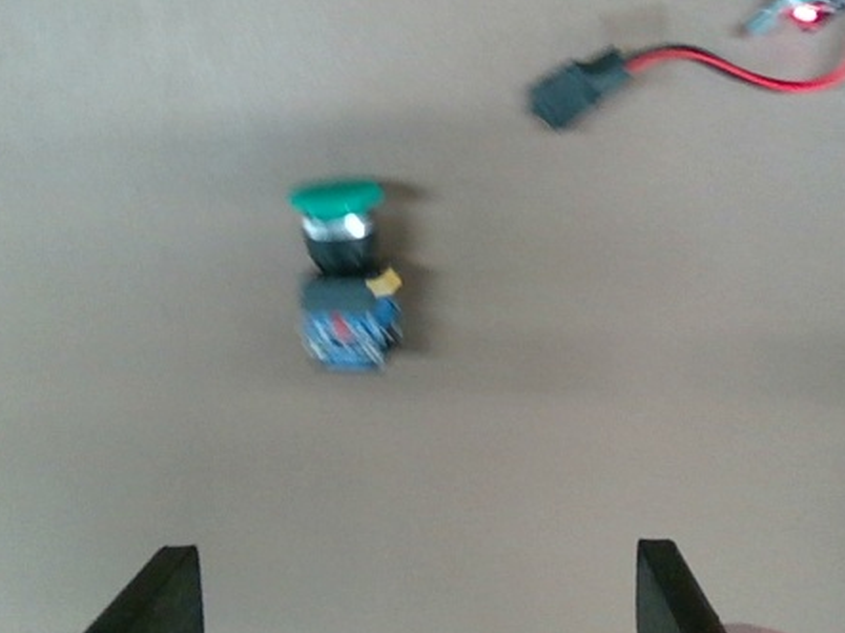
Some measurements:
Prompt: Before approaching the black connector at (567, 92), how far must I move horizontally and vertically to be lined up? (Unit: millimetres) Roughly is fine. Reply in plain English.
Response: Move 47 millimetres right and 123 millimetres up.

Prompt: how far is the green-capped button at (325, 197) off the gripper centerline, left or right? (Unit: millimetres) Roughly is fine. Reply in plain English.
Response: Approximately 49 millimetres left.

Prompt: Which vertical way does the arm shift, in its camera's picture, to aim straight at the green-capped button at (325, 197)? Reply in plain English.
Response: Head up to aim at the green-capped button at (325, 197).

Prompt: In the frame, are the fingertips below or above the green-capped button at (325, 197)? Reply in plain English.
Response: The fingertips appear below the green-capped button at (325, 197) in the frame.

